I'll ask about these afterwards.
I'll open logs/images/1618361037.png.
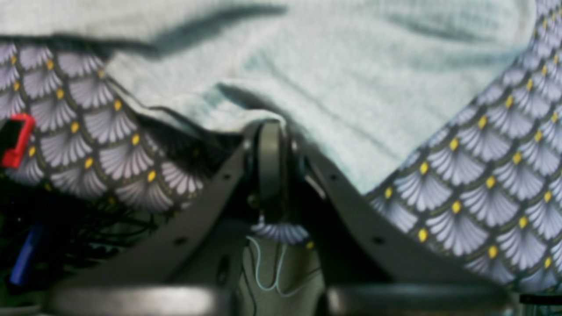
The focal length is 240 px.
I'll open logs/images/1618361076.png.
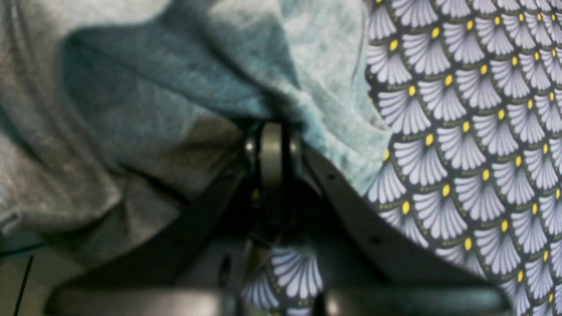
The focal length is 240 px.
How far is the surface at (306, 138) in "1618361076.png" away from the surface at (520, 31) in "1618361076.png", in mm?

About 159 mm.

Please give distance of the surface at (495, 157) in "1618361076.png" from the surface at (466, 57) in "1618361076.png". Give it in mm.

About 59 mm.

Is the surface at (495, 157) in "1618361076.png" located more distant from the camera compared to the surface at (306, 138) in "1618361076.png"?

Yes.

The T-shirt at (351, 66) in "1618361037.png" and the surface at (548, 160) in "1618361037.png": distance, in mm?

About 138 mm.

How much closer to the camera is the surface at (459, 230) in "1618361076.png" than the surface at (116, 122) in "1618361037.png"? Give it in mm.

24 mm.

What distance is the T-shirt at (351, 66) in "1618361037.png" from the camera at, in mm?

About 164 mm.

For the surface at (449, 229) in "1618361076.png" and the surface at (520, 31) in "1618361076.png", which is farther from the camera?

The surface at (520, 31) in "1618361076.png".

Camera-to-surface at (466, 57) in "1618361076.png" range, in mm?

About 137 mm.

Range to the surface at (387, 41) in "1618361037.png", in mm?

About 169 mm.

